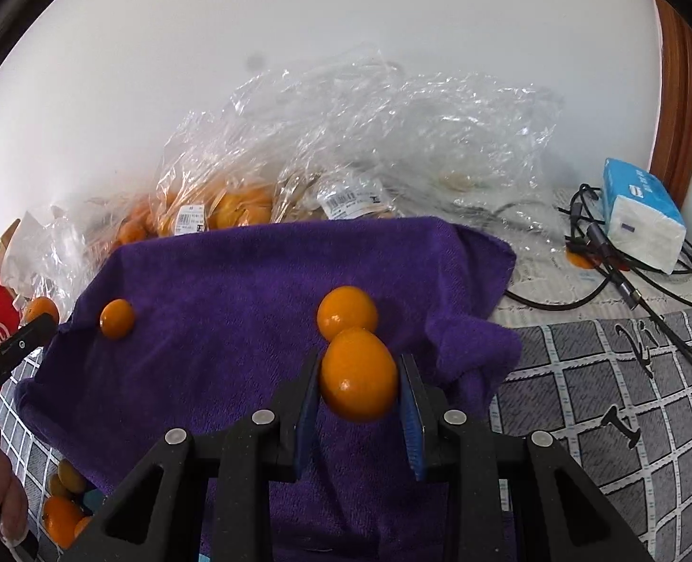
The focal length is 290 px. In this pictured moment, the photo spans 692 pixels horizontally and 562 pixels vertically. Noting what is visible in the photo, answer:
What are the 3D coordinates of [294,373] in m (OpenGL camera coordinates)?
(-0.029, -0.051, -0.155)

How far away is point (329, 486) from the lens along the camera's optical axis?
0.11m

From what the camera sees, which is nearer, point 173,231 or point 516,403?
point 516,403

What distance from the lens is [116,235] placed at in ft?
0.91

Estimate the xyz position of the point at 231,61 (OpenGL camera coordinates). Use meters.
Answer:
(-0.138, 0.259, -0.253)

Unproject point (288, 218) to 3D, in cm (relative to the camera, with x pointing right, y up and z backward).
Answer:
(-4.9, 5.3, -24.0)

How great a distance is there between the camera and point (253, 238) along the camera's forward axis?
21.8 centimetres

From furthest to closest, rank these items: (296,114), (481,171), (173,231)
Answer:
(173,231) > (296,114) > (481,171)

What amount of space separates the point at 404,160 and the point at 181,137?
24.7 centimetres

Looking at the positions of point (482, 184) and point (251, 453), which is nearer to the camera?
point (251, 453)

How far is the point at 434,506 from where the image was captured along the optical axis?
9.3cm

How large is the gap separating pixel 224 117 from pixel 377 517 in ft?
1.14

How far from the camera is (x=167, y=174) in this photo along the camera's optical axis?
29.2cm

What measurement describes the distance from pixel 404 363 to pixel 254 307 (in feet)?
0.42

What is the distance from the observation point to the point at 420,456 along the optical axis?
65mm

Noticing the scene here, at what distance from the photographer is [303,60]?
0.25 m

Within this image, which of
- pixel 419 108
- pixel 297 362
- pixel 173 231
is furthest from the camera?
pixel 173 231

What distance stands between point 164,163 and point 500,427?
0.41 metres

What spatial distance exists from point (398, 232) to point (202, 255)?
16.3 centimetres

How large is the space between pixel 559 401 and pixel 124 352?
30.2 centimetres

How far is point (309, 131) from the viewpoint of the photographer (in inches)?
10.51

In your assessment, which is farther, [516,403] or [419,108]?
[419,108]

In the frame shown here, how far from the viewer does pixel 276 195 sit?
0.903 ft
